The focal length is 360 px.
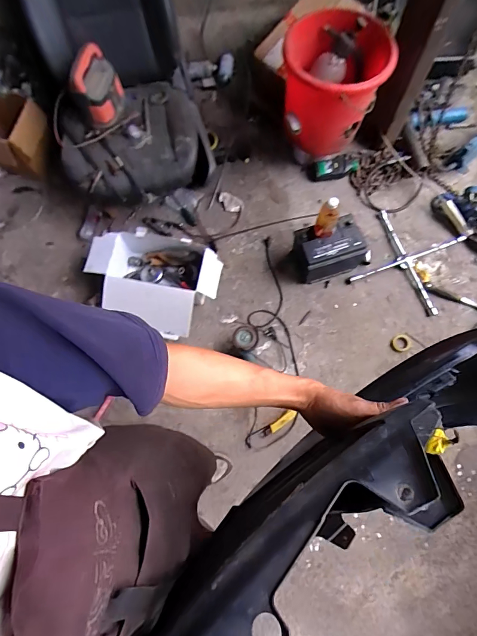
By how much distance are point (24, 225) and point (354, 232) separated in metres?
1.493

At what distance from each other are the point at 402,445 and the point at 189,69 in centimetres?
211.0

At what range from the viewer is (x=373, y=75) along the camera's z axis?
1285 mm

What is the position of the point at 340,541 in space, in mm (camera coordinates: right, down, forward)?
(243, 533, 848)

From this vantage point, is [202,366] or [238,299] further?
[238,299]

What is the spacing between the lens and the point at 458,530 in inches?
51.26

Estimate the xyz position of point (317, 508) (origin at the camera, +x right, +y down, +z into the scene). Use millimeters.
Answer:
(85, 203, 381)

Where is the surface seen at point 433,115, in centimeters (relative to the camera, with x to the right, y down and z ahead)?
(94.3, -97.6, 177.7)

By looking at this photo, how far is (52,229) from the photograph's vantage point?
5.611ft

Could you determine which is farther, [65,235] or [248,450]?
[65,235]

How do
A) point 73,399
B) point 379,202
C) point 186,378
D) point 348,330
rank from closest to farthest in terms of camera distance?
point 73,399, point 186,378, point 348,330, point 379,202

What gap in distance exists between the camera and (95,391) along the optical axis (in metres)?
0.327

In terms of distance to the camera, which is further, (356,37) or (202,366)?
(356,37)

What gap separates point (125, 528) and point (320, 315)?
126.8cm

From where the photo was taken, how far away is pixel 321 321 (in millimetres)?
1570

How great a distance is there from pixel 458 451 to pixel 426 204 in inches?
44.06

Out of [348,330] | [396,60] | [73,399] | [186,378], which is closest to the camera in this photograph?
[73,399]

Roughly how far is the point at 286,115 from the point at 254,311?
793 mm

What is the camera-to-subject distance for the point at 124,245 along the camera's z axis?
1581mm

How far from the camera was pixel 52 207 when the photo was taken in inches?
65.77

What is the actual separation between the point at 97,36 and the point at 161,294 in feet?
2.966

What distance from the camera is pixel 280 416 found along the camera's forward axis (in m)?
1.422

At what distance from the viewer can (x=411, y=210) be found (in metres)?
1.743
